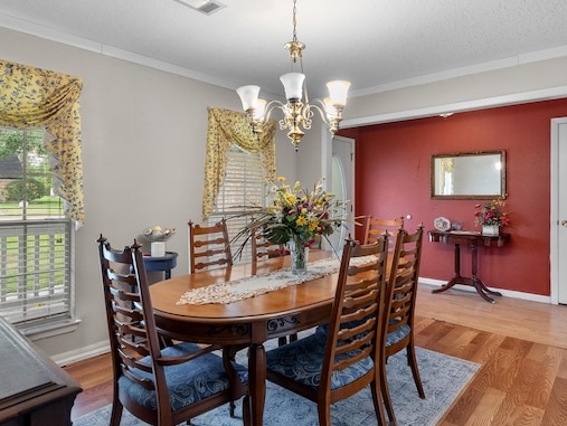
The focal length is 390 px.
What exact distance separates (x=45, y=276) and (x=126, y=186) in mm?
926

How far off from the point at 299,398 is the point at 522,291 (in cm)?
368

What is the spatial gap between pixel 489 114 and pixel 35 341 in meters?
5.38

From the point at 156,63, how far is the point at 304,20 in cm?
156

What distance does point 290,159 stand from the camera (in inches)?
195

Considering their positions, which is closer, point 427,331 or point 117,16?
point 117,16

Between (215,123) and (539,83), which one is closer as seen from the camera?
(539,83)

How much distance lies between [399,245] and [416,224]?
386 cm

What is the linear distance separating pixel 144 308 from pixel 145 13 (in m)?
2.05

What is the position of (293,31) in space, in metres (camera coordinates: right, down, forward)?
(0.08, -1.35, 2.85)

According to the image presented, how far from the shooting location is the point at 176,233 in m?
3.81

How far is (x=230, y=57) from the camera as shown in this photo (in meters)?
3.44

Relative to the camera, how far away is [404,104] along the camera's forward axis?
13.4ft

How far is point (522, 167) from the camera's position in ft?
15.5

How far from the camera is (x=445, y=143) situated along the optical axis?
5.33 metres

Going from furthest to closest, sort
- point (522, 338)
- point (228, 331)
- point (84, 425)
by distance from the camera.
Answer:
point (522, 338) → point (84, 425) → point (228, 331)

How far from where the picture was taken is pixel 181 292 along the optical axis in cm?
216

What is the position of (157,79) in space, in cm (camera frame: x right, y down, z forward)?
(-117, -124, 359)

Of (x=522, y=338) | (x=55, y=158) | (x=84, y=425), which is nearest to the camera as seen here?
(x=84, y=425)

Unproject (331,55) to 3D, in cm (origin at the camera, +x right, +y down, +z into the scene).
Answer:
(42, -139, 336)

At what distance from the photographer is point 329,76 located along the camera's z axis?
395cm

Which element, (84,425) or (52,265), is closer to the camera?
(84,425)

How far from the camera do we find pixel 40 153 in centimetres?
298
